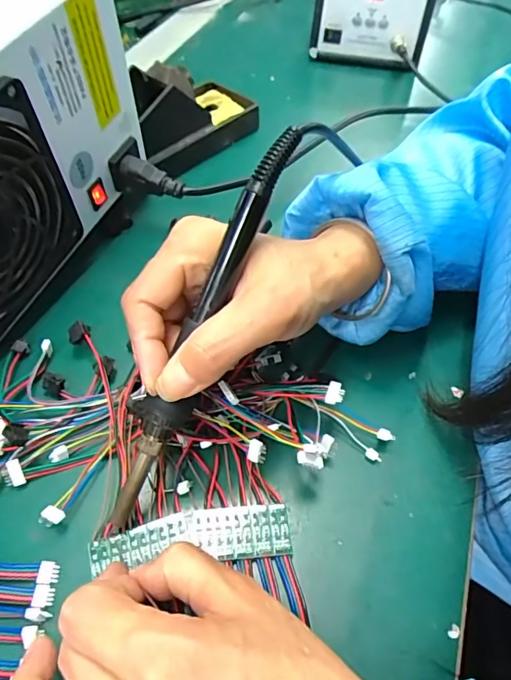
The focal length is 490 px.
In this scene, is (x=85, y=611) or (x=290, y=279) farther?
(x=290, y=279)

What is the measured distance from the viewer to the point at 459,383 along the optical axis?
31.2 cm

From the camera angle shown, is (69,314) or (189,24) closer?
(69,314)

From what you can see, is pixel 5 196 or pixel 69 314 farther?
pixel 69 314

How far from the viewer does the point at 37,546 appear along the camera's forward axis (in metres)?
0.244

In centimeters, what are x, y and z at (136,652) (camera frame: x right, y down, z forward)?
(-3.8, 10.1, 15.8)

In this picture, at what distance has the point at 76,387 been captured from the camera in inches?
12.27

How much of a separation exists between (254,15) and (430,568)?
0.721m

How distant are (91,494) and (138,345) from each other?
10.0 cm

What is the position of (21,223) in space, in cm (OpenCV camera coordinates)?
(-13.6, -6.8, 28.4)

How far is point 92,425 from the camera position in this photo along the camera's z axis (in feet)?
0.926

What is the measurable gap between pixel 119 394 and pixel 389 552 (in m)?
0.172

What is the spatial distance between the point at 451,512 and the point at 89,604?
186mm

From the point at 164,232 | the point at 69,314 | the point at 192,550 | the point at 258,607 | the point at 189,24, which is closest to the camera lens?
the point at 258,607

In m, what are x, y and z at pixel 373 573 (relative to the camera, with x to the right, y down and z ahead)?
(0.059, 0.117, 0.244)

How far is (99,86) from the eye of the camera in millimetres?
312

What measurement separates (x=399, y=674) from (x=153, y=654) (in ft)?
0.399

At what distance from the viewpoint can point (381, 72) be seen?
0.597 meters

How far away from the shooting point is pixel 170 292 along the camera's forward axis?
0.219 meters

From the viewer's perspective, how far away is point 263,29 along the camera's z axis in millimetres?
659

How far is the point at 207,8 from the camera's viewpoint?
0.687 metres

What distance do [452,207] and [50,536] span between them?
0.932 feet

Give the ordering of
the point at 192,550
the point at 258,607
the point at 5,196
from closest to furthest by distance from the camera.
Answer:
the point at 258,607
the point at 192,550
the point at 5,196
